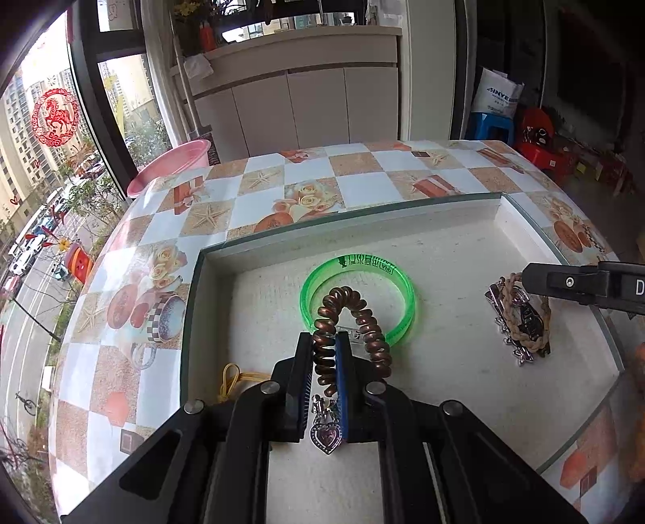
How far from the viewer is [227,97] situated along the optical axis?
0.967 meters

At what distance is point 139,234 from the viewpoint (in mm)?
256

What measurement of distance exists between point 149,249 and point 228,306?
148 mm

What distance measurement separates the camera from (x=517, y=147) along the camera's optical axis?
1162 mm

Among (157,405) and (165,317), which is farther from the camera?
(165,317)

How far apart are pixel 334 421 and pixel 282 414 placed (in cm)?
6.6

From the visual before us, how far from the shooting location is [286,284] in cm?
19.1

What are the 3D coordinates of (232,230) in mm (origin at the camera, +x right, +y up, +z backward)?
(-98, 48, -247)

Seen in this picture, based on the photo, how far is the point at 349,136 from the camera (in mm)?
1255

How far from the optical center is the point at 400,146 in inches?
13.63

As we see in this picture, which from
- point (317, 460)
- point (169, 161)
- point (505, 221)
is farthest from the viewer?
point (169, 161)

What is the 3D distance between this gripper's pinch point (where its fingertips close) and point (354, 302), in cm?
2.6

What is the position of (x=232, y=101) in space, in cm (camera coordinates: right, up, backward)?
(-48.1, 90.4, -99.1)

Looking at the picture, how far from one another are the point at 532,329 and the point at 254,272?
21.7 centimetres

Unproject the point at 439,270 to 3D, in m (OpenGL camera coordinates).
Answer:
(0.091, 0.004, -0.184)

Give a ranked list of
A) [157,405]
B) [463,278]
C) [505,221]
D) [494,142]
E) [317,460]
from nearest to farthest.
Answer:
[317,460] → [157,405] → [463,278] → [505,221] → [494,142]

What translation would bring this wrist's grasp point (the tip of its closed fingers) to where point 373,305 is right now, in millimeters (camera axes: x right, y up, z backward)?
(34, 14, -40)

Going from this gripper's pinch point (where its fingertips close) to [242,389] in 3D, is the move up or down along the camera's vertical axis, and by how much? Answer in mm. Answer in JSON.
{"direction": "down", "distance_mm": 38}

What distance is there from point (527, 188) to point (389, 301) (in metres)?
0.296

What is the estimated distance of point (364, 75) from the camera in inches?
37.62

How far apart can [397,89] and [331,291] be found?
55.13 inches

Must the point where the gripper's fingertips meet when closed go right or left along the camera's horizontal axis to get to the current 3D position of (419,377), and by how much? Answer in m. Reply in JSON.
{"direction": "right", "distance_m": 0.058}

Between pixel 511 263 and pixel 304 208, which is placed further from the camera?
pixel 304 208

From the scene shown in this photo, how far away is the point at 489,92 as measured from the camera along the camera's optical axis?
0.888m

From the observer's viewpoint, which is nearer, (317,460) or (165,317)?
(317,460)

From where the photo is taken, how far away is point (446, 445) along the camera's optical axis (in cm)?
5.1

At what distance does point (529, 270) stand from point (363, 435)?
0.138 metres
